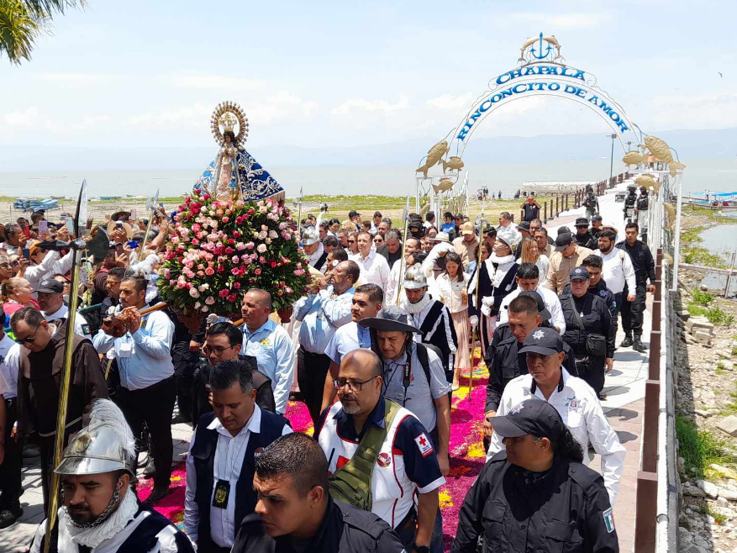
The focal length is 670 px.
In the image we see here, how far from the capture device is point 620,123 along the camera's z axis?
13.6m

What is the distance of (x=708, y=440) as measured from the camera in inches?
393

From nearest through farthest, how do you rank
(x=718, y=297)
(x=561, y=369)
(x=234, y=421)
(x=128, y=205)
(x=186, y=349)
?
(x=234, y=421) → (x=561, y=369) → (x=186, y=349) → (x=718, y=297) → (x=128, y=205)

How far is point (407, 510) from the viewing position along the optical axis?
345 cm

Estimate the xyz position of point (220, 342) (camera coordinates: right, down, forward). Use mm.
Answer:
(-1011, 452, 4683)

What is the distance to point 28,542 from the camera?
18.2ft

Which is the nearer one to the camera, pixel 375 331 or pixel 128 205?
pixel 375 331

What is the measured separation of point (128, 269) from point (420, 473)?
14.1ft

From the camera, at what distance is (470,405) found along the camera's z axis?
8.41 m

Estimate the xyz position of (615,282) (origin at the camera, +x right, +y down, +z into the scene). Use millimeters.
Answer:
(3527, 89, 9406)

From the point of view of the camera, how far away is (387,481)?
3328 mm

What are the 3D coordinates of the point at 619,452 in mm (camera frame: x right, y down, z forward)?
(1472, 1032, 3860)

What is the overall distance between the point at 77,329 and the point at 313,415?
222 centimetres

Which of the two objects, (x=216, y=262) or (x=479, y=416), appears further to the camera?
(x=479, y=416)

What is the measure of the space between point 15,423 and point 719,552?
280 inches

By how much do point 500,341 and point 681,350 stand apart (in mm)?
12297

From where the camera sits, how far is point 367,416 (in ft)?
11.3

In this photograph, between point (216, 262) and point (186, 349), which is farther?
point (186, 349)

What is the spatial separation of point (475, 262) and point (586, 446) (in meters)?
5.38

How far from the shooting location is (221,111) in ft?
22.5

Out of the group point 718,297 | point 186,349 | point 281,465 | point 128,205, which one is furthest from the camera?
point 128,205

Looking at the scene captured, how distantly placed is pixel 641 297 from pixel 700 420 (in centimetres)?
276

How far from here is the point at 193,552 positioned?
2.78 m
